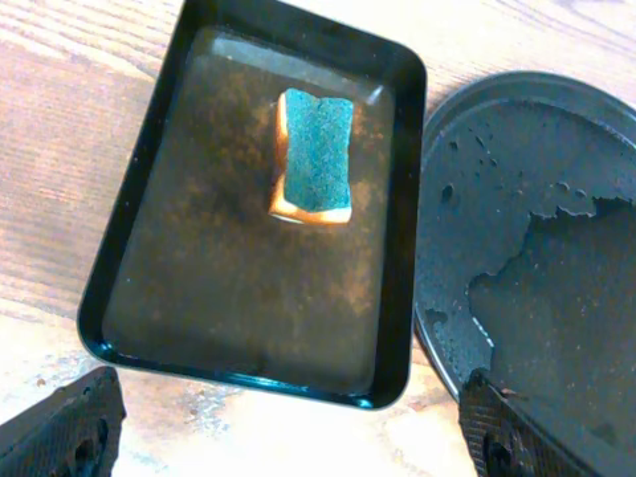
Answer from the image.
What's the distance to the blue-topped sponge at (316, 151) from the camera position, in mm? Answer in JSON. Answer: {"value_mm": 294}
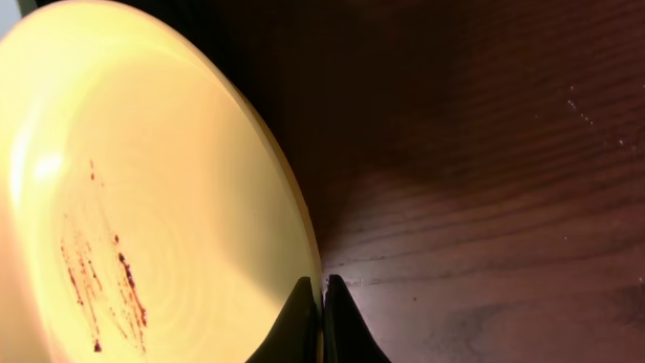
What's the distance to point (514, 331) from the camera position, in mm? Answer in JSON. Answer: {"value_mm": 154}
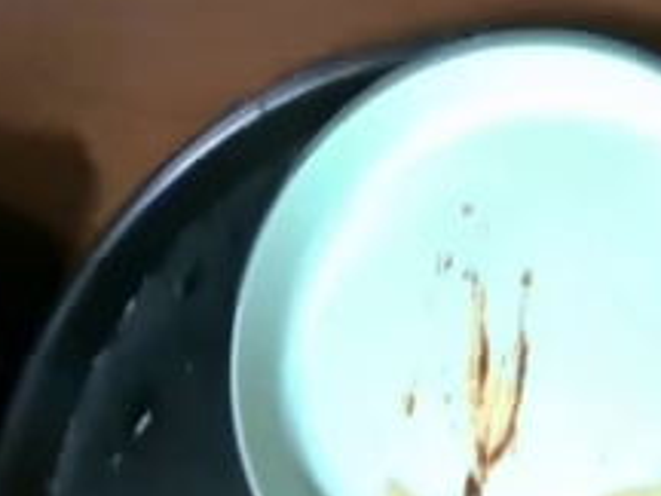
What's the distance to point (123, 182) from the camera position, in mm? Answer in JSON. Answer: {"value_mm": 422}
